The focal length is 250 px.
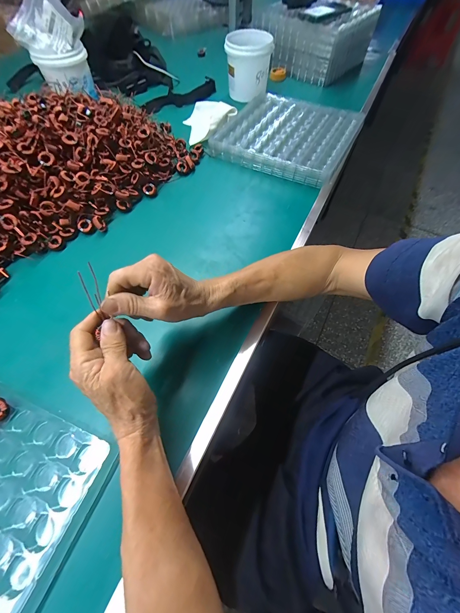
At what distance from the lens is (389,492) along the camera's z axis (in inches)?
7.88

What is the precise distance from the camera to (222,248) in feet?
1.507

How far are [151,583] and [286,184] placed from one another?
24.55 inches

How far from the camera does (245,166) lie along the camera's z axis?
0.573 m

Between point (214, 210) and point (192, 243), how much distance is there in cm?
9.7

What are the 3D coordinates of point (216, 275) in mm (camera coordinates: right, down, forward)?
(-24, -54, 436)

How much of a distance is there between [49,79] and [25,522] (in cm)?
92.5

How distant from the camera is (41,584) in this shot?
23.9cm

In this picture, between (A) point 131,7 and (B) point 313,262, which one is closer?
(B) point 313,262

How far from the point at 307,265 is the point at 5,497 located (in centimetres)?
45.9

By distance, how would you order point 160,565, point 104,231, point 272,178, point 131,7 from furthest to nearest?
point 131,7, point 272,178, point 104,231, point 160,565

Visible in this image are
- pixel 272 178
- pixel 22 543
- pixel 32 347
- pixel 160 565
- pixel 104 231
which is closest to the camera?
pixel 160 565

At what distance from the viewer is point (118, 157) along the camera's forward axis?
0.501m

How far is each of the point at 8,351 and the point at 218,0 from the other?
1.435 meters

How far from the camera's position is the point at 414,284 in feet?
0.851

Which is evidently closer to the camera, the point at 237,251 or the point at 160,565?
the point at 160,565

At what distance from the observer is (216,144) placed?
0.574 meters

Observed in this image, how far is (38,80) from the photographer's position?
0.764 metres

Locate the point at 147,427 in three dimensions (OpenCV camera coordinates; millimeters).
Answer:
(-82, 121, 254)

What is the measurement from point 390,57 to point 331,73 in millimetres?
273

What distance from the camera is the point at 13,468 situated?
29.1 cm

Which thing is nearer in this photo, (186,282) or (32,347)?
(186,282)

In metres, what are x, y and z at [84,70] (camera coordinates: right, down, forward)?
(-0.374, -0.606, 0.652)
